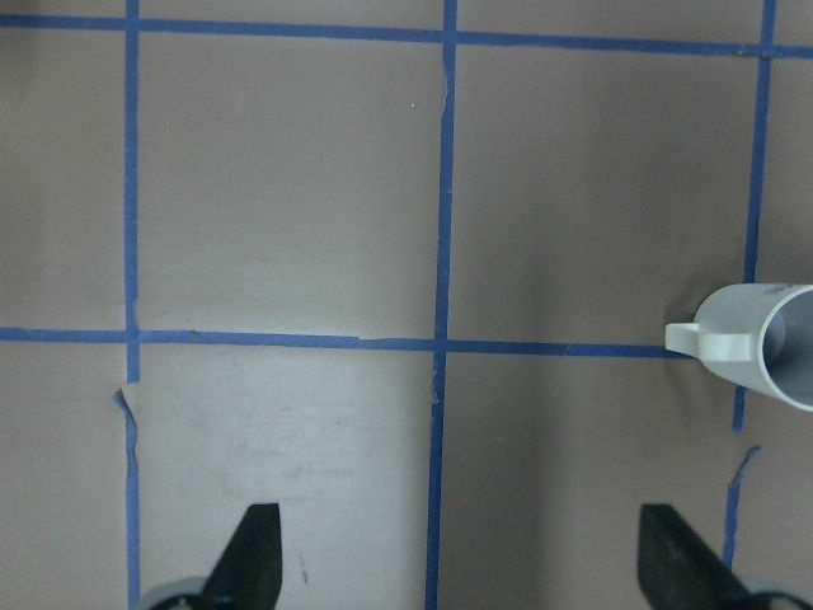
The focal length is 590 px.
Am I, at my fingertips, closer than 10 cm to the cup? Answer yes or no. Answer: No.
